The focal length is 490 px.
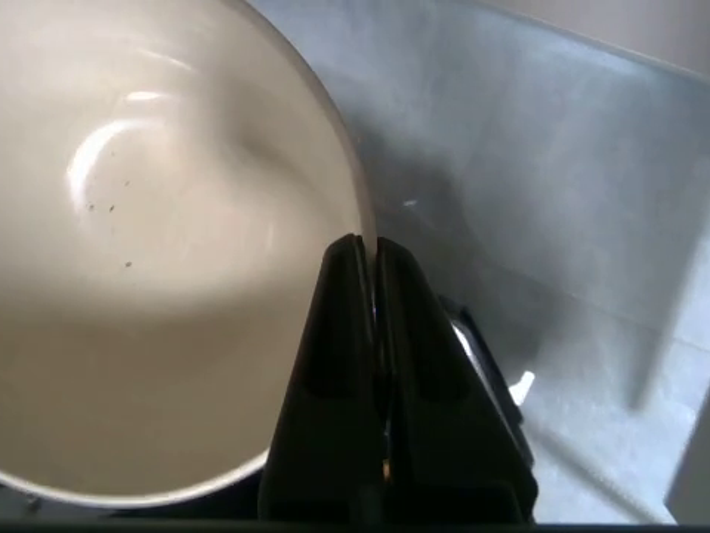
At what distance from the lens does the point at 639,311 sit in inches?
23.93

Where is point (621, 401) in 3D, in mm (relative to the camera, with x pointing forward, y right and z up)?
(637, 344, -175)

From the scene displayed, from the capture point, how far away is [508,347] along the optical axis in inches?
25.39

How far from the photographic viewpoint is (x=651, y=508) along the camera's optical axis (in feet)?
2.18

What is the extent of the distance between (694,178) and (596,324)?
201mm

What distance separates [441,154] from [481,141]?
50 millimetres

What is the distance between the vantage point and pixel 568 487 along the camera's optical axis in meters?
0.68

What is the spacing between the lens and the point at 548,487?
2.263ft

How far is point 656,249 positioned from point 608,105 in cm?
17.9

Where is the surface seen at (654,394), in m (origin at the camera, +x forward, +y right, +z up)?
(0.628, 0.380, -0.163)

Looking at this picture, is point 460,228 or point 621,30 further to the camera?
point 460,228

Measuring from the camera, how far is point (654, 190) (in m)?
0.58

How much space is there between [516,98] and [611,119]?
109 mm

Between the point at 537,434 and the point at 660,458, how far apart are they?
0.15 m

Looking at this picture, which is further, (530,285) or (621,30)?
(530,285)

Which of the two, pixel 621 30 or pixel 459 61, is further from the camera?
pixel 459 61

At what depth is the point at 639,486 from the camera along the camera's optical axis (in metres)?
0.66

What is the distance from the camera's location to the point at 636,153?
572mm

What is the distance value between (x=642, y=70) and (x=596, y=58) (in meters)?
0.05

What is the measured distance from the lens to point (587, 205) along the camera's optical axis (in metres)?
0.59

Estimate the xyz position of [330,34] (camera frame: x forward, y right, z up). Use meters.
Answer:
(0.596, -0.030, 0.287)
